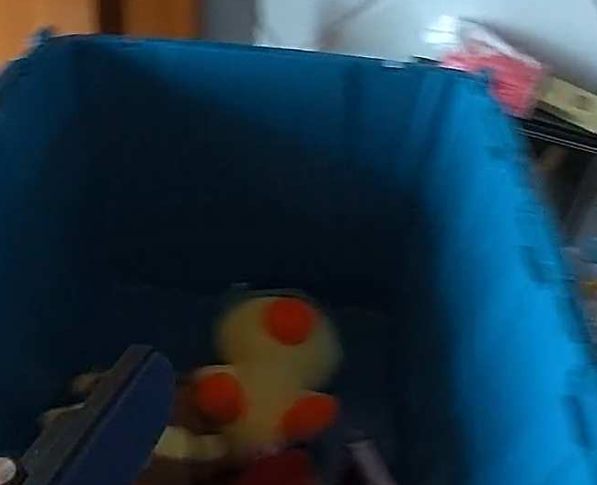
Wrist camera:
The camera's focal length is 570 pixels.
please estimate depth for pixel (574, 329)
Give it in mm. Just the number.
248
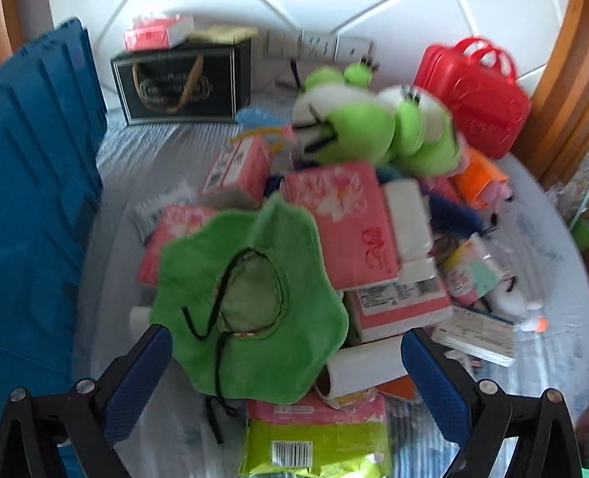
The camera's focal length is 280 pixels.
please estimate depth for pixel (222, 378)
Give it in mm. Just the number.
231
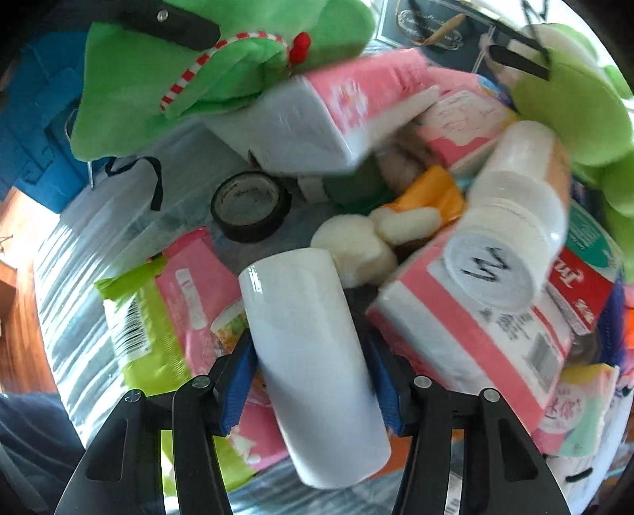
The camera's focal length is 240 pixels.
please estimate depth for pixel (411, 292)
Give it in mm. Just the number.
97
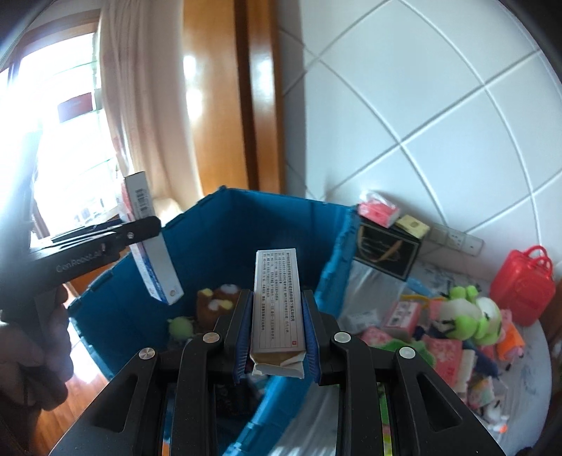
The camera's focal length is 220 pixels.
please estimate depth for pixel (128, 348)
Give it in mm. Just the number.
371
